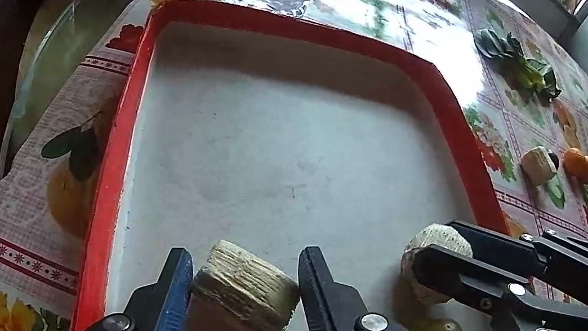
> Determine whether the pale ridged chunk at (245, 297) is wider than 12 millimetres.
yep
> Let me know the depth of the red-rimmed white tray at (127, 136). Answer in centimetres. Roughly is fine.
15 centimetres
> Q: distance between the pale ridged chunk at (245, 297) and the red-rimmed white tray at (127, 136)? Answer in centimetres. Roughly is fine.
9 centimetres
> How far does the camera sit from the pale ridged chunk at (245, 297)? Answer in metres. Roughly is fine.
0.11 metres
